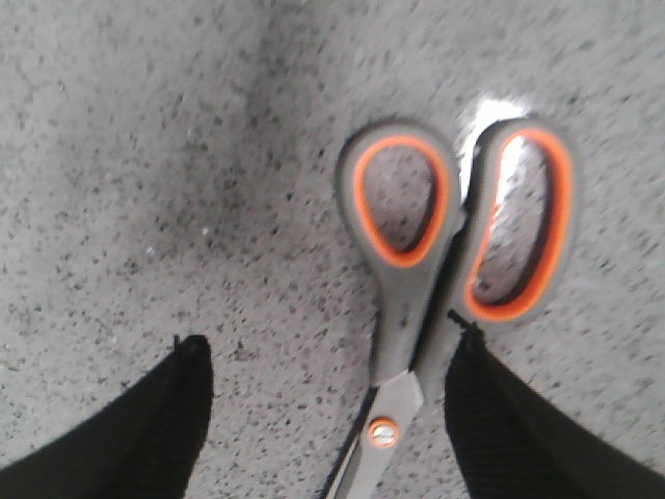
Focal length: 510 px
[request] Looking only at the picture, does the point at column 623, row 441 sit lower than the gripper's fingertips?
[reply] Yes
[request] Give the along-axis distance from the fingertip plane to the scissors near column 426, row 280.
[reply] 6cm
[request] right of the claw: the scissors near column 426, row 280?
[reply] Yes
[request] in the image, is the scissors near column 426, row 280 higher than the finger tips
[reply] Yes
